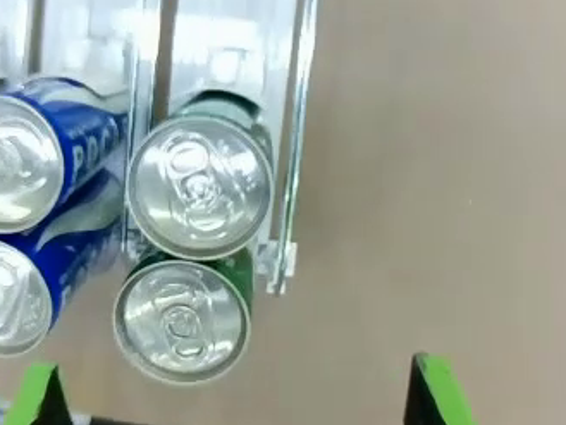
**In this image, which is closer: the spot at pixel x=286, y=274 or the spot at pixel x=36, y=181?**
the spot at pixel x=36, y=181

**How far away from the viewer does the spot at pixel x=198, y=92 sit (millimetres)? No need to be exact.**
337 mm

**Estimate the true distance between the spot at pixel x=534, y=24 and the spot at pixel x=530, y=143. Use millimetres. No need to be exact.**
71 mm

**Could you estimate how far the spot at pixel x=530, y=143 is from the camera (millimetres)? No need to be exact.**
355 mm

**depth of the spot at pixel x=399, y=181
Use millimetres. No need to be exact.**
359 mm

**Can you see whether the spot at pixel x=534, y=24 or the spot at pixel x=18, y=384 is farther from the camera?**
the spot at pixel x=18, y=384

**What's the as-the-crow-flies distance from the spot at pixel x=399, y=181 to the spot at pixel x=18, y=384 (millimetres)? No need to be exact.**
288 mm

